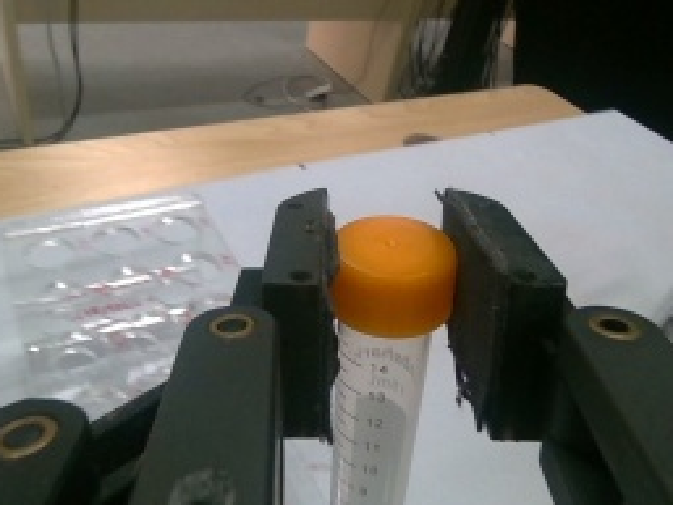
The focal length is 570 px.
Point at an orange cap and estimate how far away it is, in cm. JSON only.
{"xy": [394, 278], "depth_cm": 7.9}
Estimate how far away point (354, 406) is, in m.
0.098
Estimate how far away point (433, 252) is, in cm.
8.4
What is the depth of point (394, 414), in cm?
9.7
